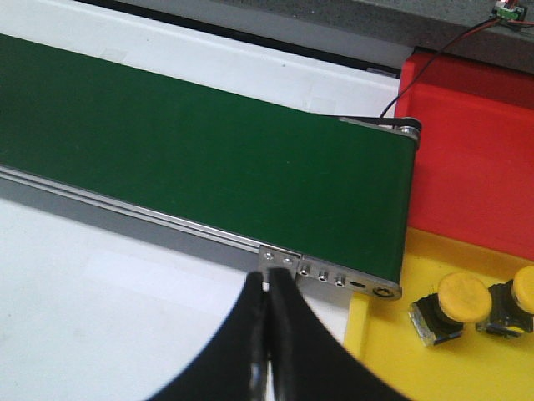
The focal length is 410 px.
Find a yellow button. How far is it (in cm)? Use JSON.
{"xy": [464, 296], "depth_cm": 30.4}
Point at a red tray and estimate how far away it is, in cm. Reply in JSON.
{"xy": [473, 177], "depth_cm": 45.3}
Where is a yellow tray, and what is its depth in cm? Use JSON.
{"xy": [485, 367], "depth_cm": 34.8}
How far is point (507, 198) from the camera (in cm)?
44.0
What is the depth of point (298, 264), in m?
0.325
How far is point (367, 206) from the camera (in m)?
0.348
